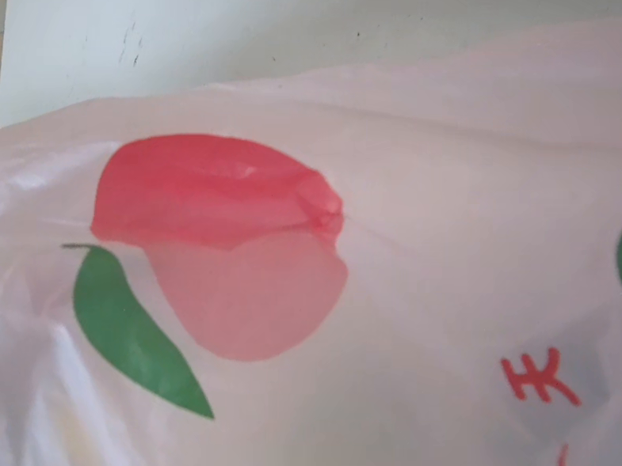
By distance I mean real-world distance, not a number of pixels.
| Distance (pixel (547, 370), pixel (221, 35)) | 275 mm |
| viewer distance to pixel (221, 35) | 380 mm |
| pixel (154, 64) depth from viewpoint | 419 mm |
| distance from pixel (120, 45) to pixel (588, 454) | 413 mm |
